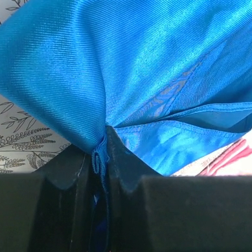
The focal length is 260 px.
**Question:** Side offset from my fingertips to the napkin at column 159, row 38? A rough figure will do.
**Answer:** right by 32 millimeters

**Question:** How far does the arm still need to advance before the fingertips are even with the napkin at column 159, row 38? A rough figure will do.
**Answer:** 30 millimeters

